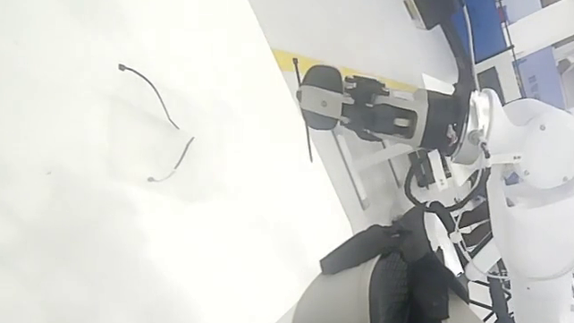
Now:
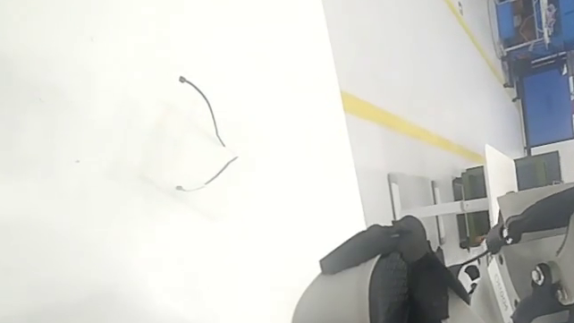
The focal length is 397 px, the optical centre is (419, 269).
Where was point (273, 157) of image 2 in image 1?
[227, 129]
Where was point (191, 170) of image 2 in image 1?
[156, 159]
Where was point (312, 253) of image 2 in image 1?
[290, 218]
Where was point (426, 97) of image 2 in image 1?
[350, 35]
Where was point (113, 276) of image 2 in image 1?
[121, 276]
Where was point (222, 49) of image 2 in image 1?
[144, 25]
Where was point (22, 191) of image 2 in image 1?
[10, 212]
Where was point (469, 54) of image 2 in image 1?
out of view
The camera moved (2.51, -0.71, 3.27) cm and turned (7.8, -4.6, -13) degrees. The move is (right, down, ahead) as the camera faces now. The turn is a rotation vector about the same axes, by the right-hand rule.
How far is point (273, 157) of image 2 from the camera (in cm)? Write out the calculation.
Match in image 1: (227, 129)
Lens distortion: small
With the camera's turn undone = (227, 129) rotated by (-7.8, 4.6, 13) degrees = (299, 158)
Parallax in x = 299 - 273 = 26 px
Pixels from centre = 299 - 419 = -120 px
Depth = (focal length * move right - pixels from centre * move ahead) / parallax = (397 * 2.51 - (-120) * 3.27) / 26 = (996.47 - (-392.4)) / 26 = 1388.87 / 26 = 53.4 cm
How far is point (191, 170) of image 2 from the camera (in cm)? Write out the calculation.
Match in image 1: (156, 159)
Lens distortion: small
With the camera's turn undone = (156, 159) rotated by (-7.8, 4.6, 13) degrees = (230, 171)
Parallax in x = 230 - 191 = 39 px
Pixels from centre = 230 - 419 = -189 px
Depth = (focal length * move right - pixels from centre * move ahead) / parallax = (397 * 2.51 - (-189) * 3.27) / 39 = (996.47 - (-618.03)) / 39 = 1614.5 / 39 = 41.4 cm
